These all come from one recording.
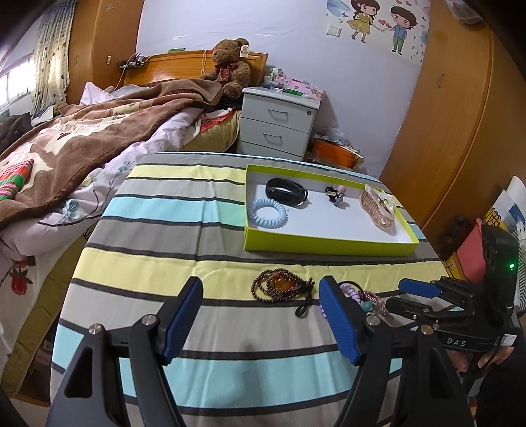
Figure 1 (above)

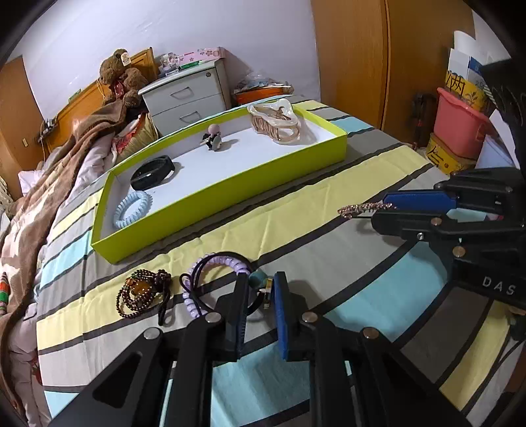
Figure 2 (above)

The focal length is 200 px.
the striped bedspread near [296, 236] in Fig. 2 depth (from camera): 15.2 cm
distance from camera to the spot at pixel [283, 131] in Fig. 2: 21.4 cm
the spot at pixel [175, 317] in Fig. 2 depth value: 12.6 cm
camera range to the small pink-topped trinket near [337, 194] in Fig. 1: 31.8 cm
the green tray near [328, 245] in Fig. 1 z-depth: 22.6 cm
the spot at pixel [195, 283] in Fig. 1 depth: 10.4 cm
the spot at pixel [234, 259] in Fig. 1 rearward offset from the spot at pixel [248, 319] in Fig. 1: 4.4 cm
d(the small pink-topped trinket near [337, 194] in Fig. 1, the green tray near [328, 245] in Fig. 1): 12.9 cm
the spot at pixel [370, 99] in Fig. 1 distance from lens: 103.7 cm
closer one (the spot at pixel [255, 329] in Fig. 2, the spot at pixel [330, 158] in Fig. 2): the spot at pixel [255, 329] in Fig. 2
